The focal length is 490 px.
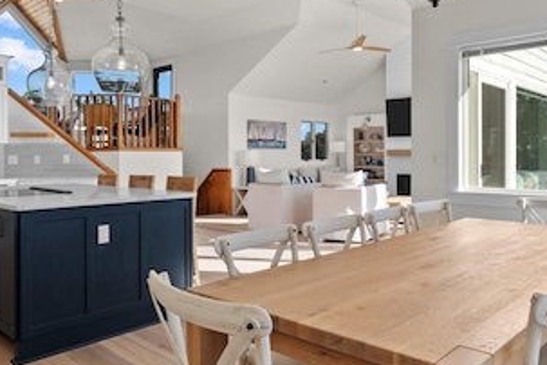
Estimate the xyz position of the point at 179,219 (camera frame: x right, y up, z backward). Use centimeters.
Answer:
(-72, -27, -382)

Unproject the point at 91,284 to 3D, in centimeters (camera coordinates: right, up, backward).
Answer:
(-118, -65, -327)

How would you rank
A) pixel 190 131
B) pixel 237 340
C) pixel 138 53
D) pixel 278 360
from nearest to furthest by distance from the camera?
pixel 237 340, pixel 278 360, pixel 138 53, pixel 190 131

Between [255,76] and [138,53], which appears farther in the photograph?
[255,76]

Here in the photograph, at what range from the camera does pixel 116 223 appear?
3.38m

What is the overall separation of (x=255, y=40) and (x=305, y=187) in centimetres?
301

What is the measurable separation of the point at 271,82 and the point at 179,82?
2165 mm

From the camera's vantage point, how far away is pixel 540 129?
387cm

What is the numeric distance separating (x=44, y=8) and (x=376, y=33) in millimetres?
7113

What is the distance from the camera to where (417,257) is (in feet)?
6.93

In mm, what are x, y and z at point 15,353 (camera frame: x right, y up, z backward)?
(-1526, -994, -3021)

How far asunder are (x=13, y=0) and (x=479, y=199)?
10.2m

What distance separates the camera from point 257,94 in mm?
10098

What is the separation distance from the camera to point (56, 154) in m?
7.03

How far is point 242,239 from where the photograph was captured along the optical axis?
1.96 metres

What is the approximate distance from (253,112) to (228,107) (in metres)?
0.71

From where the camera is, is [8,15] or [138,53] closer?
[138,53]

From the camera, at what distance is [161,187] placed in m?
8.95

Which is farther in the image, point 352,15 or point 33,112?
point 352,15

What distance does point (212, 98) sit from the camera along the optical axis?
9.91 meters

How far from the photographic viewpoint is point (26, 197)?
3419 millimetres

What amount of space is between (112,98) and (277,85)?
3293mm

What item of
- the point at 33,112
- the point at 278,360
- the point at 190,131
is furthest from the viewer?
the point at 190,131
